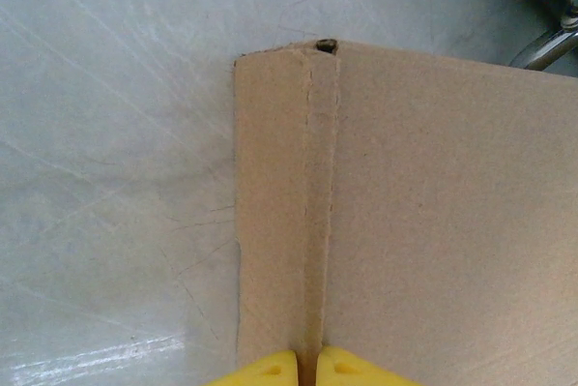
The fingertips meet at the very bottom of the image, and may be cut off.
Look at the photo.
The approach-axis offset between the TCP and the box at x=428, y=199 is 32 mm.
The side offset from the fingertips to the box works out to 35 mm right.
On the wrist cam picture, the box is away from where the fingers aim, vertically, by 32 mm up.
